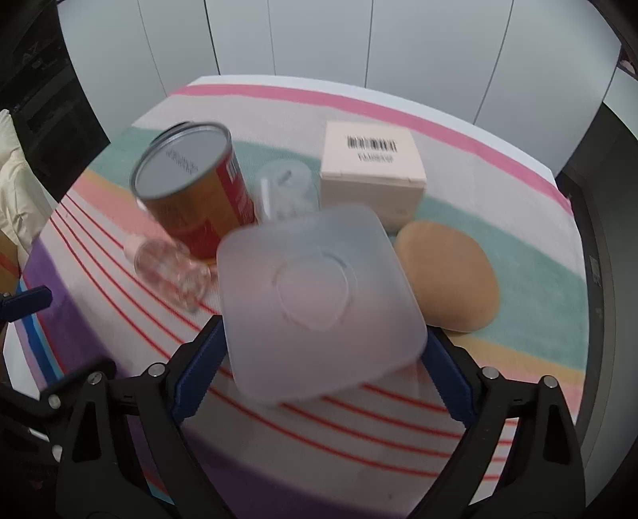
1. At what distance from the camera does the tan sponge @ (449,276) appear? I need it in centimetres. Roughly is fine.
11cm
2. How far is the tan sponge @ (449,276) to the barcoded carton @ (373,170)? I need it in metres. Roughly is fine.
0.06m
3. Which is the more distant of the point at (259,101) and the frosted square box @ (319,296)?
the point at (259,101)
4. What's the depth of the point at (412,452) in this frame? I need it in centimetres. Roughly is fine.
8cm
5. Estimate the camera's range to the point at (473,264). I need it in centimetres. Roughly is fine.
11cm
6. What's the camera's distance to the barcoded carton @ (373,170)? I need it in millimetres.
110mm
